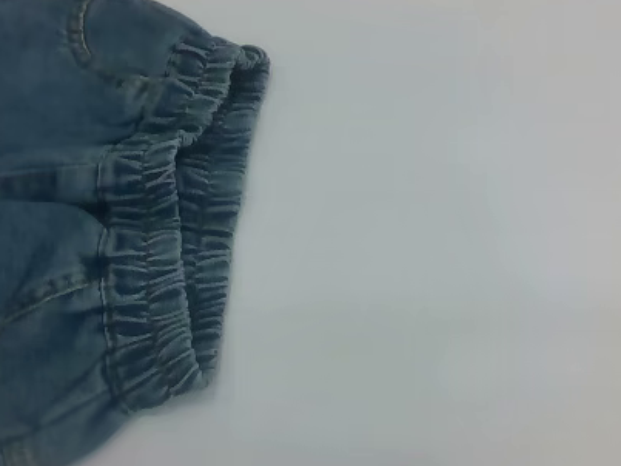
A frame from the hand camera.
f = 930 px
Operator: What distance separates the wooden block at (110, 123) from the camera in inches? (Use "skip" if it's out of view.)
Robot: skip
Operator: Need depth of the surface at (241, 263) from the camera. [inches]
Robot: about 19.8 inches
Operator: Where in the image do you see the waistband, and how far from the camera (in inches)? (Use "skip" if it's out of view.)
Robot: (167, 238), 19.4 inches
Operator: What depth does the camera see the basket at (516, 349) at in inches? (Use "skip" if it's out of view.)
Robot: skip
